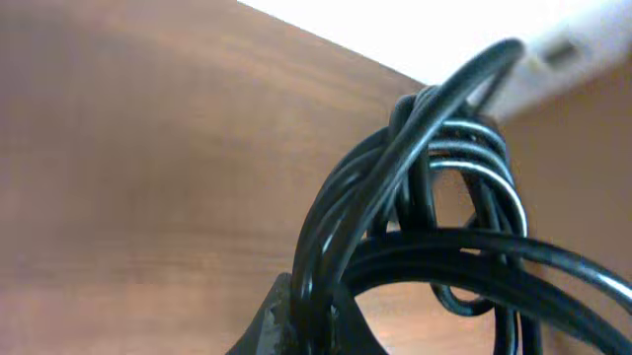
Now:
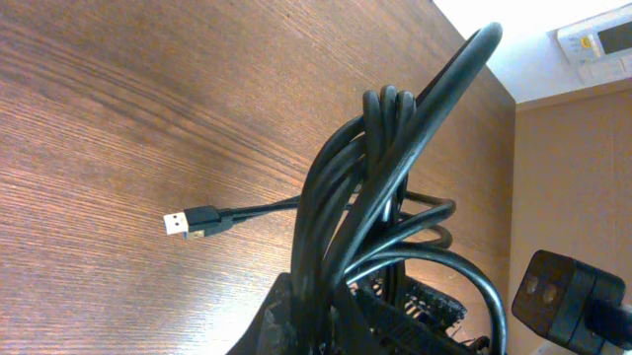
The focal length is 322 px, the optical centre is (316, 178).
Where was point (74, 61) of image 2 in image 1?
[152, 246]
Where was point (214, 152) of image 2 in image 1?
[264, 273]
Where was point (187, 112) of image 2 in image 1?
[235, 250]
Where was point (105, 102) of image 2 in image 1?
[178, 267]
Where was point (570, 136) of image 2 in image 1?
[551, 136]
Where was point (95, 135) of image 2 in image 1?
[179, 296]
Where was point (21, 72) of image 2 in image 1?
[122, 270]
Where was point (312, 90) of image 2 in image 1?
hidden
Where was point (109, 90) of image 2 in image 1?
[179, 257]
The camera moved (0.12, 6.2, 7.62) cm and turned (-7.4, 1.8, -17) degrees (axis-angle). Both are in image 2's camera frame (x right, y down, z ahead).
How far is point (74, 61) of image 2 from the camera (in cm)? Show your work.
Match in image 1: (152, 246)
Lens distortion: small
Without the rotation = (152, 246) rotated by (7.4, -1.8, 17) degrees = (134, 152)
Parallax in y = 152 - 61 = 91 px
Pixels from centre = 152 - 178 = -26 px
Depth = (focal length × move down - pixels from centre × move ahead) / parallax = (322 × 6.2 - (-26) × 7.62) / 91 = (1996.4 - (-198.12)) / 91 = 2194.52 / 91 = 24.1 cm
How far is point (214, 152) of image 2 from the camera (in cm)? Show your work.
Match in image 1: (264, 273)
Lens distortion: small
Without the rotation = (264, 273) rotated by (7.4, -1.8, 17) degrees = (236, 210)
Parallax in y = 210 - 152 = 58 px
Pixels from centre = 210 - 178 = 32 px
Depth = (focal length × move down - pixels from centre × move ahead) / parallax = (322 × 6.2 - 32 × 7.62) / 58 = (1996.4 - 243.84) / 58 = 1752.56 / 58 = 30.2 cm
